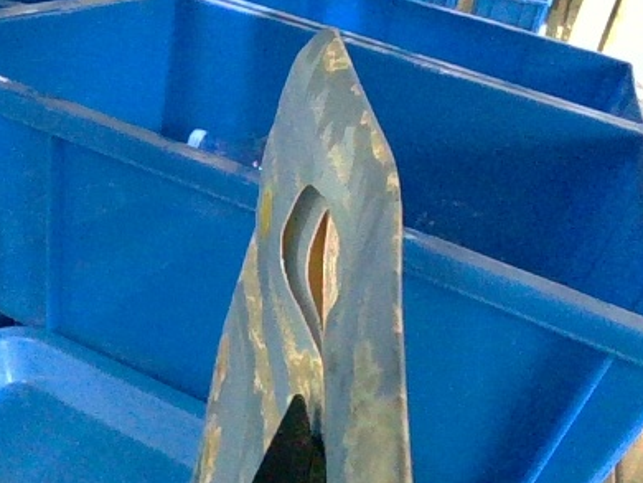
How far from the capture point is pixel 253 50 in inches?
26.47

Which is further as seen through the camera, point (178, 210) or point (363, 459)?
point (178, 210)

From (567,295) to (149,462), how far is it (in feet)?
0.795

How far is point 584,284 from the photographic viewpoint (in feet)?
1.693

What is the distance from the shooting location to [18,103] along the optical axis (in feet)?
1.103

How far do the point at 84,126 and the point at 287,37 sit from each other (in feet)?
1.212

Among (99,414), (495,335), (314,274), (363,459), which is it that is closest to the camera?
(363,459)

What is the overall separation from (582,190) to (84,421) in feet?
1.506

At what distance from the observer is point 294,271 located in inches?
4.79

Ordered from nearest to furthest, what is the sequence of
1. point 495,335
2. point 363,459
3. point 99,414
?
point 363,459 → point 495,335 → point 99,414

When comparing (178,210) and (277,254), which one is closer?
(277,254)

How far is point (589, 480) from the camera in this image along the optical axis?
327mm

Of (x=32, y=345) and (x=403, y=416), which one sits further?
(x=32, y=345)

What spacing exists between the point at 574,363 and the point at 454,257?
2.75 inches

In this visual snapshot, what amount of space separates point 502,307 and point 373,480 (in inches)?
9.15

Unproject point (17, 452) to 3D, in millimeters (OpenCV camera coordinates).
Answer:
(-173, 120, 356)

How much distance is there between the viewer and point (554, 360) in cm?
30.0

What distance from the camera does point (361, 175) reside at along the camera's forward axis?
0.089 m

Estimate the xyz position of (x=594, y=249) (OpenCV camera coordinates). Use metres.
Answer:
(0.212, 0.007, 0.539)

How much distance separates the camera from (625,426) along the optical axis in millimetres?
306

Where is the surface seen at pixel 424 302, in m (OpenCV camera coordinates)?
(0.047, 0.029, 0.310)

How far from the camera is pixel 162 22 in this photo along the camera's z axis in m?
0.657

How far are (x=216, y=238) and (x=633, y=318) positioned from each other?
19.2cm
